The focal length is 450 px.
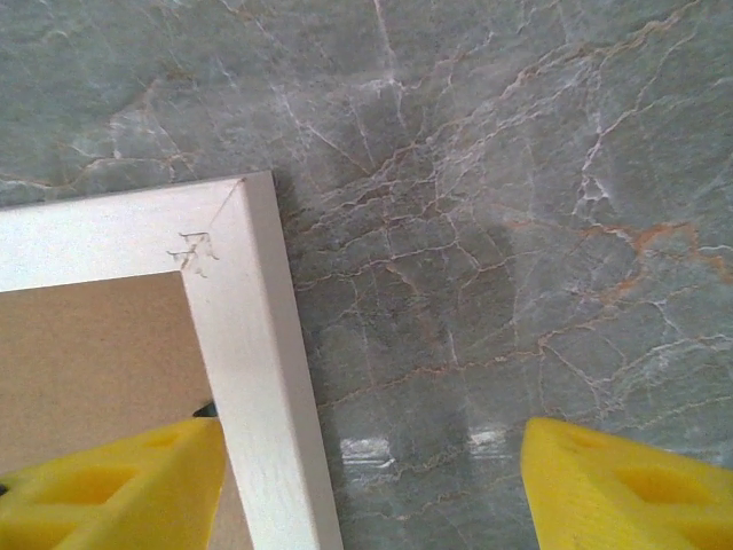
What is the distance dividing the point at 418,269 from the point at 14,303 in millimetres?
119

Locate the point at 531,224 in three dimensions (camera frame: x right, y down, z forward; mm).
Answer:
(43, -13, 120)

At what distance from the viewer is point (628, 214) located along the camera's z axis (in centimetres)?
11.8

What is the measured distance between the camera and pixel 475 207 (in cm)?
11.9

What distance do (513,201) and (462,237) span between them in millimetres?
16

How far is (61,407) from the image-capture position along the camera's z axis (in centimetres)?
14.0

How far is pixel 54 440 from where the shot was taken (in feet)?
0.47

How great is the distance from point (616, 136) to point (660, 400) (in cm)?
7.9

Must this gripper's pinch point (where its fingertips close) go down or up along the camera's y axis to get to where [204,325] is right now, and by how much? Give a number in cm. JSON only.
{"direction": "up", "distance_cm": 2.2}

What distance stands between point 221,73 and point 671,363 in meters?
0.15

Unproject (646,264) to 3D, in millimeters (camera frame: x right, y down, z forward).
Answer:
(75, -2, 122)

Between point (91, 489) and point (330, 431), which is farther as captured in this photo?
point (330, 431)

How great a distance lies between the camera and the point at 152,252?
10.0 cm

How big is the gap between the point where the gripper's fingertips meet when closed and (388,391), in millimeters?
42

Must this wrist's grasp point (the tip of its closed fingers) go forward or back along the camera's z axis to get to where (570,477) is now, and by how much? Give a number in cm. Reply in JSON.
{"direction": "back", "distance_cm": 2.1}

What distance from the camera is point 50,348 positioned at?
0.439ft

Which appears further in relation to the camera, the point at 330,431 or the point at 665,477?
the point at 330,431

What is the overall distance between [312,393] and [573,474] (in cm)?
8.0

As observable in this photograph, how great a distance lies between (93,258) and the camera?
10.2 cm

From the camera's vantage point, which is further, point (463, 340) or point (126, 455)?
point (463, 340)

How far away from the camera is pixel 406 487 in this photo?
14.4 cm

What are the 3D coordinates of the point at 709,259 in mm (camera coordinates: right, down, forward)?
(92, -3, 121)

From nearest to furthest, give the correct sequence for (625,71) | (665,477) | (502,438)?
1. (665,477)
2. (625,71)
3. (502,438)

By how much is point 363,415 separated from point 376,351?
0.02 m

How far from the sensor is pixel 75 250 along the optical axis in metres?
0.10

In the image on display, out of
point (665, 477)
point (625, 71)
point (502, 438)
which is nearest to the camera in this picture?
point (665, 477)

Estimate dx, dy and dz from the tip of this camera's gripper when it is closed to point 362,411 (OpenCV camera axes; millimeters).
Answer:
(-3, 8, 44)
